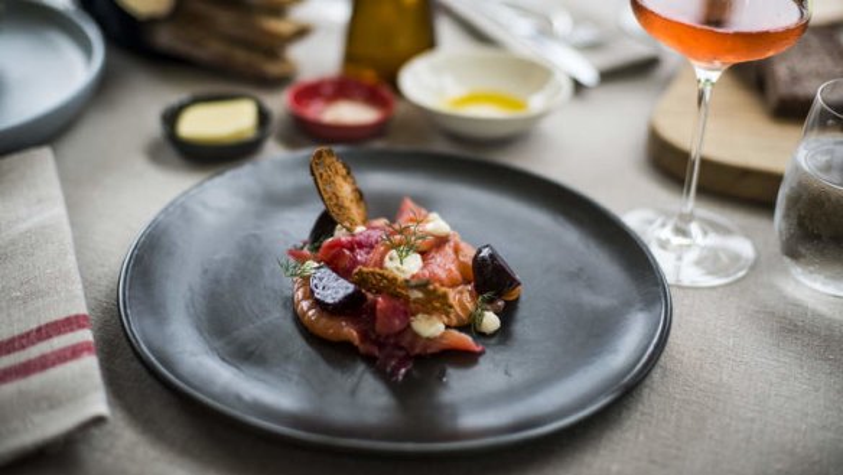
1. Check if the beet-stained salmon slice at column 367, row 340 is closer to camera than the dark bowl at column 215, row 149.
yes
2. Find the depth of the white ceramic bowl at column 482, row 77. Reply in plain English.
Along the camera's viewing axis, the white ceramic bowl at column 482, row 77 is 97.5 centimetres out.
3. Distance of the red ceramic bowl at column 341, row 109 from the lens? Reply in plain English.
The image puts the red ceramic bowl at column 341, row 109 at a depth of 94.7 centimetres.
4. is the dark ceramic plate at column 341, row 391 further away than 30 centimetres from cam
yes
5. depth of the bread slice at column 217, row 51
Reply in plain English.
The distance from the camera to the bread slice at column 217, row 51 comes out to 99.5 centimetres.
